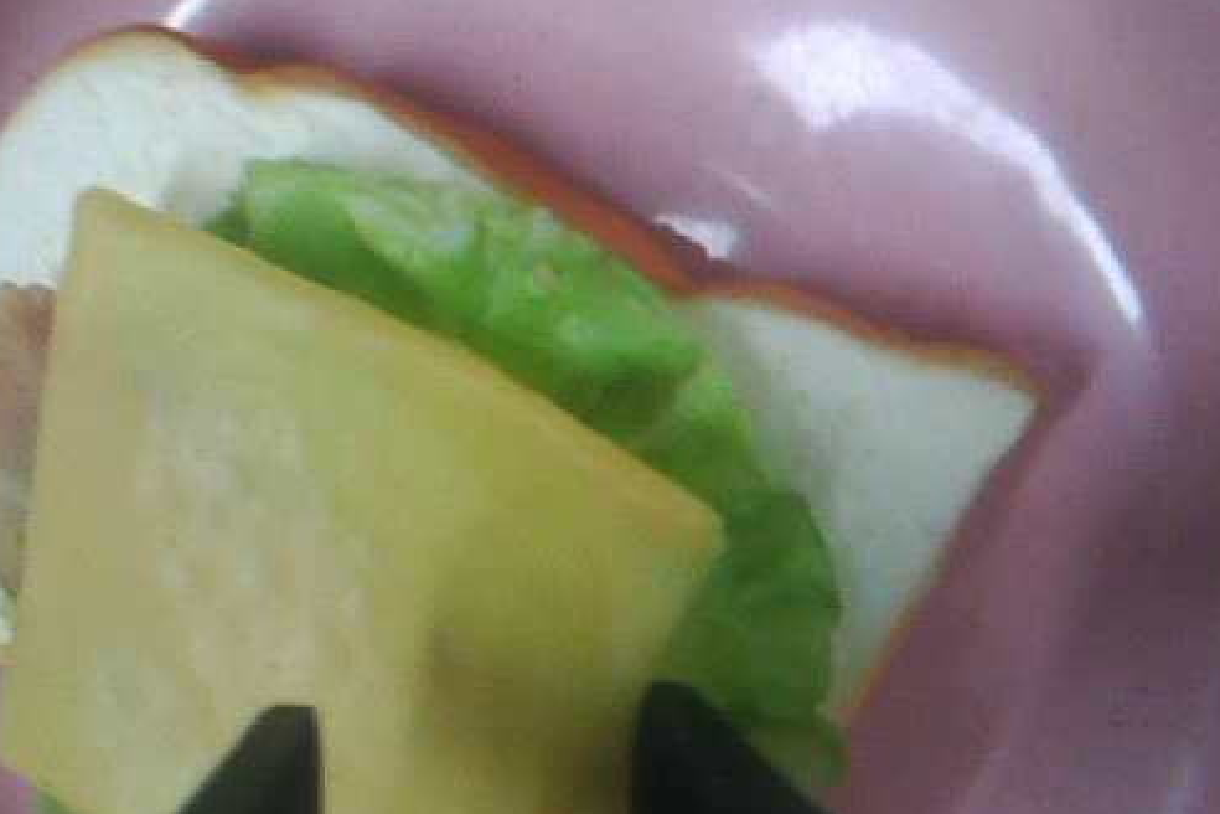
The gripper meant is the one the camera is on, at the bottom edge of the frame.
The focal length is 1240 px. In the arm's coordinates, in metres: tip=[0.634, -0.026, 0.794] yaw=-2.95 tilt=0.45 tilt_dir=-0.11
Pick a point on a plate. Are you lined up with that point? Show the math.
Plate: at (958, 125)
Going straight down, the gripper lands at: (507, 729)
Gap right in the image: about 0.037 m
Gap up in the image: about 0.063 m
Image right, in the arm's axes = (cos(yaw), sin(yaw)) = (cos(-2.95), sin(-2.95)) = (-0.982, -0.190)
Image up, in the arm's axes = (-sin(yaw), cos(yaw)) = (0.190, -0.982)
Move = gap right * image right + gap up * image up = 0.037 * (-0.982, -0.190) + 0.063 * (0.190, -0.982) = (-0.024, -0.069) m
Target = tip + move = (0.634, -0.026) + (-0.024, -0.069) = (0.610, -0.095) m
Distance to move = sqrt((-0.024)^2 + (-0.069)^2) = 0.073 m
Lined up (within 0.02 m)? 0.073 >= 0.02, so no
